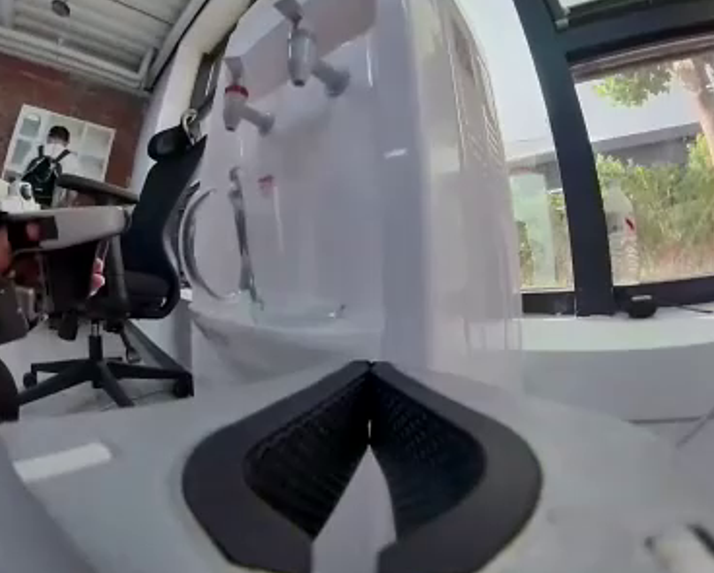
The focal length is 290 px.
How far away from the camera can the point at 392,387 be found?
0.325ft

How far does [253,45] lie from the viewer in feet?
0.792

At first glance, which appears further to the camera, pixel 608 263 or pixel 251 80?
pixel 608 263

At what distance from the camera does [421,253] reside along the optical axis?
14.5 cm

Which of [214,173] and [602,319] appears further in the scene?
[602,319]

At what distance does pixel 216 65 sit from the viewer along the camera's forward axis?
6.364 ft

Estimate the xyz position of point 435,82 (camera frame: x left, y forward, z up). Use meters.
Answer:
(-0.052, 0.160, 0.134)

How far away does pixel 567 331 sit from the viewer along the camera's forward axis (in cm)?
41.3

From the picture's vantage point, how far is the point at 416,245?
0.146 metres

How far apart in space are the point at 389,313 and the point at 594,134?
69.6 centimetres

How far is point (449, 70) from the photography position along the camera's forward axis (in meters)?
0.185

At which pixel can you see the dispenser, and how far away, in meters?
(361, 115), 0.195 meters

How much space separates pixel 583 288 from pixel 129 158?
12.175 feet

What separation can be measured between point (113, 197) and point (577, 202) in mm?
1149

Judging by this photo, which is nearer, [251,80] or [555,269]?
[251,80]

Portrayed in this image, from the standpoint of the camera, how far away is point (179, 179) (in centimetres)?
94.8

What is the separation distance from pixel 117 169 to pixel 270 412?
11.746ft

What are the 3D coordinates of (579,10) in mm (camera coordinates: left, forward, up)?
(-539, 392, 630)
